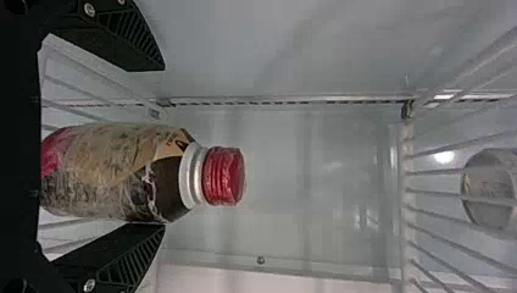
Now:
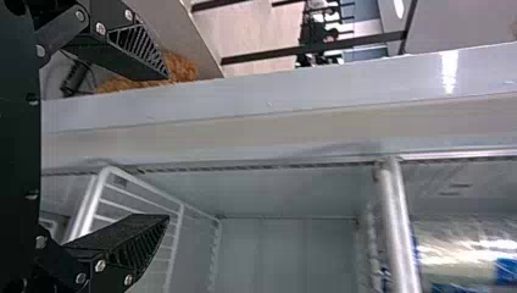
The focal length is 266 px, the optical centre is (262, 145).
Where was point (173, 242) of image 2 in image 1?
hidden
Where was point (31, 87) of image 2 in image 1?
on the gripper
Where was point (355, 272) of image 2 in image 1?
[391, 189]
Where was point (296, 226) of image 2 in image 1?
[296, 117]
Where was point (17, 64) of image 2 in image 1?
on the gripper
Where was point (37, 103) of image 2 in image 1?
on the gripper
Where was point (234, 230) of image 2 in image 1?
[190, 126]
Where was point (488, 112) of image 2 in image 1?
out of view
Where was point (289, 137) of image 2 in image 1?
out of view
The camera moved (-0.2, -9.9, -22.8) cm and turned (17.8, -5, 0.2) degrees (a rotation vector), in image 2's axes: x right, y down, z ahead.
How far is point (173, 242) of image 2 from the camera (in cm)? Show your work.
In image 1: hidden, so can't triangulate
Depth by eye ≈ 40.0 cm
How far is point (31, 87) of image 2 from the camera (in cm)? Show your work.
In image 1: it moves with the camera, so can't triangulate
Depth by eye ≈ 7.8 cm
